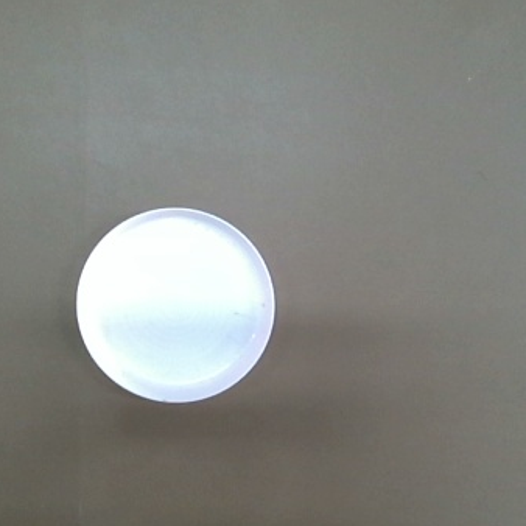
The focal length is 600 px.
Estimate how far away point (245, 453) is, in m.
0.619
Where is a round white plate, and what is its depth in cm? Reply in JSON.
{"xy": [175, 293], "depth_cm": 57.9}
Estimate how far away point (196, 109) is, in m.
0.547
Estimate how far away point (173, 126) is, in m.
0.549
